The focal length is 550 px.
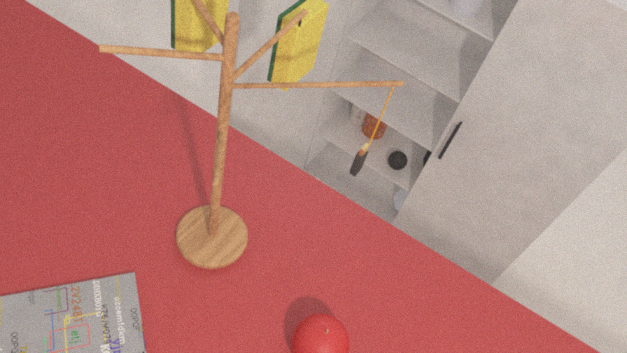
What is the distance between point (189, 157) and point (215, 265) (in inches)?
8.75

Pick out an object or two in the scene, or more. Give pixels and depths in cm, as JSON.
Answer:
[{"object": "USB stick", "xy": [359, 160], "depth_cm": 63.3}, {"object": "sponge", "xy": [297, 42], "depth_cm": 72.0}]

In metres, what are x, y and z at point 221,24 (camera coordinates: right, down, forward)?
(-0.117, -0.193, 0.705)

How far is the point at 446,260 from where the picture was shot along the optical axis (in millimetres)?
947

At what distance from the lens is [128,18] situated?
2454mm

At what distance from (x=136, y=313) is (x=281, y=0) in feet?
2.728

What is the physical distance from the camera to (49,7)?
240.1 cm

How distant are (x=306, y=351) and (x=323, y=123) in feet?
4.316

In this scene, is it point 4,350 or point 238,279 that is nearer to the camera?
point 4,350

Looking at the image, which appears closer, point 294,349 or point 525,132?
point 294,349

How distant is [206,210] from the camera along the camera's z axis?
90.0 centimetres

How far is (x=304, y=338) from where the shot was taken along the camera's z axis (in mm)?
749

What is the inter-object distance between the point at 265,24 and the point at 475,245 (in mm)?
1013

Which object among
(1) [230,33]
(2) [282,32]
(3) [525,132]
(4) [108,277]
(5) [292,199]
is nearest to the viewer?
(1) [230,33]

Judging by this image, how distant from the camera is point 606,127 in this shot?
1.331 meters

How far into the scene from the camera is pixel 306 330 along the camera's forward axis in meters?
0.753

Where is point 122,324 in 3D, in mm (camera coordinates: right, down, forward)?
(-265, 205, 769)

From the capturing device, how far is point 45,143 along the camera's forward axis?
935 millimetres
